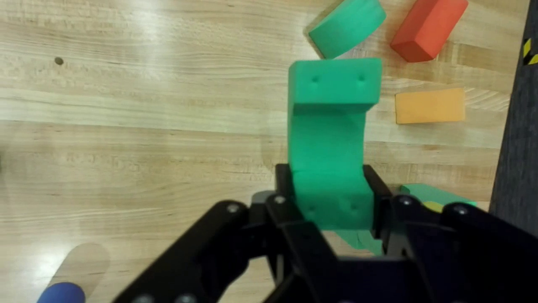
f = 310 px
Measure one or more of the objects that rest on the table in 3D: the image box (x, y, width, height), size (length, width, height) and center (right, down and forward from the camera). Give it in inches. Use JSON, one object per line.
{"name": "orange rectangular block", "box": [395, 88, 70, 36], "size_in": [2.0, 1.4, 1.9], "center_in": [7.3, -2.1, 14.2]}

